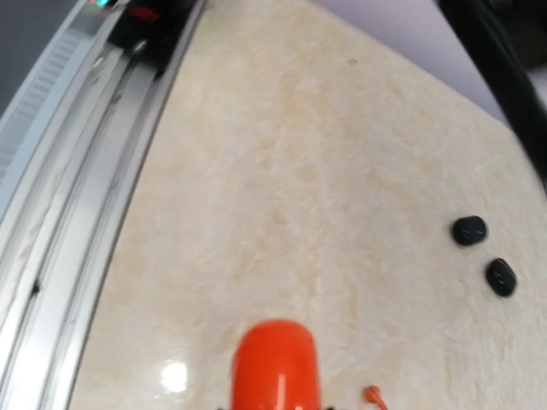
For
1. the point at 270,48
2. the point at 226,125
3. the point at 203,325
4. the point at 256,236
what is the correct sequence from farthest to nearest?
the point at 270,48 → the point at 226,125 → the point at 256,236 → the point at 203,325

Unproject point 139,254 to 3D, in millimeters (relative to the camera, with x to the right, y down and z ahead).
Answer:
(-106, 41, 348)

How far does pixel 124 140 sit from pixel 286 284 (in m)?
0.200

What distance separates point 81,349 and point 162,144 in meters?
0.199

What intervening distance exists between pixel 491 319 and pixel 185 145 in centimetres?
43.6

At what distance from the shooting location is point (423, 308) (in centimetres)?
47.1

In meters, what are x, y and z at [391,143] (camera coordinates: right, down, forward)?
(0.165, -0.083, 0.573)

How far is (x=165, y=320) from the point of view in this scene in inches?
13.20

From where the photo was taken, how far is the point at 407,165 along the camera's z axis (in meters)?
0.569

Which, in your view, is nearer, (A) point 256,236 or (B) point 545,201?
(A) point 256,236

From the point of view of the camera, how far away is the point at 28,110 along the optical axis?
34.9 cm

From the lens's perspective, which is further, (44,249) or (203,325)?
(203,325)

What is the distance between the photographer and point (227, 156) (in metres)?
0.433

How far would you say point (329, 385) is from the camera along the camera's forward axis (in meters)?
0.377

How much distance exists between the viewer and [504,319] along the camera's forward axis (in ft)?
1.753

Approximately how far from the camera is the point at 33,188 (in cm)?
32.6

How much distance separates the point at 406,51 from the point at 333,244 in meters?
0.473

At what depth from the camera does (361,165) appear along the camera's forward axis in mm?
524

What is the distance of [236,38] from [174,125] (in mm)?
168

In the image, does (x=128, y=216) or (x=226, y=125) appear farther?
(x=226, y=125)

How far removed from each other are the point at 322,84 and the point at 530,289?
434 millimetres

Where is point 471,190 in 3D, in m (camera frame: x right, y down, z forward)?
(0.304, -0.022, 0.621)

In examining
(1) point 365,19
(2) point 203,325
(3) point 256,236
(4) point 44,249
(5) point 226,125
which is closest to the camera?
(4) point 44,249
